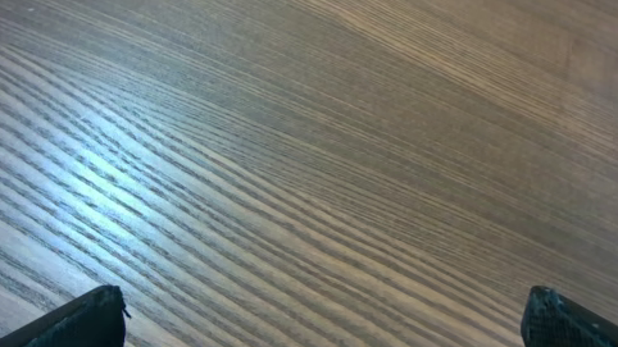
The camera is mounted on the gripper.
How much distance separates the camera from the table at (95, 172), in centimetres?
20.0 centimetres
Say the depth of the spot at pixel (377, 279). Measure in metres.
0.202 metres
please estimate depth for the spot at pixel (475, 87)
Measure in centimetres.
26.5 centimetres
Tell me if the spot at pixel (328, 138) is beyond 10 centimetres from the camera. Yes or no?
yes
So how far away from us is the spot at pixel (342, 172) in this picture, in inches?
8.8 inches
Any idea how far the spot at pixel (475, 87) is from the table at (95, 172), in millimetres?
225 millimetres
